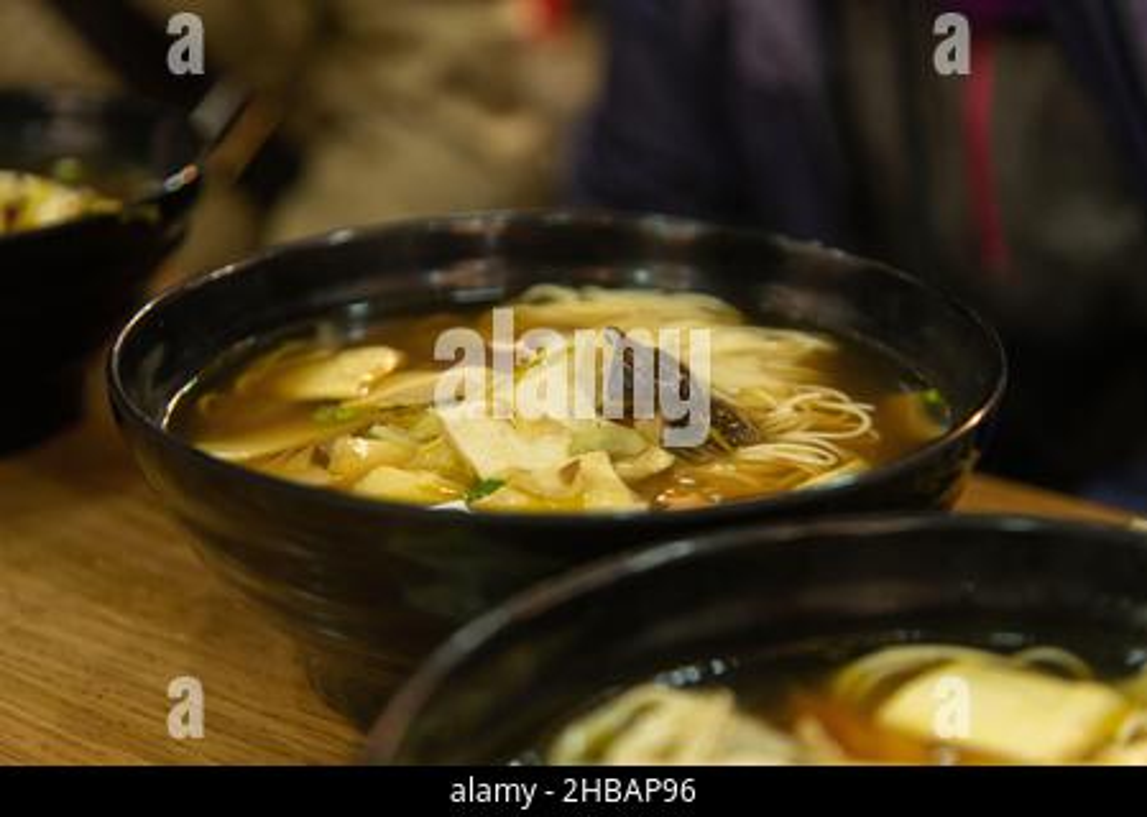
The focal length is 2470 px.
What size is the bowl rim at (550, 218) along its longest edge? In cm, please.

21 centimeters

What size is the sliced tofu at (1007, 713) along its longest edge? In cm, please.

4 centimeters

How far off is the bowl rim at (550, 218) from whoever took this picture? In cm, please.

58 centimeters

